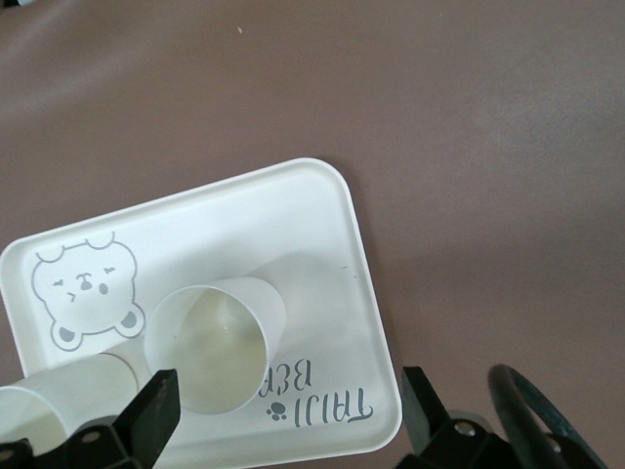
Operator: distance from camera to the surface at (416,77) in cm?
Robot: 26.2
Operator: distance from camera to the surface at (328,148) in cm?
Robot: 27.4
Operator: distance from camera to the surface at (192,405) in cm?
Robot: 21.4
Operator: distance from camera to the surface at (436,332) in cm?
Robot: 27.1
Operator: distance from camera to the surface at (601,277) in cm?
Robot: 25.1
Operator: distance from camera to the surface at (14,131) in cm?
Robot: 31.2
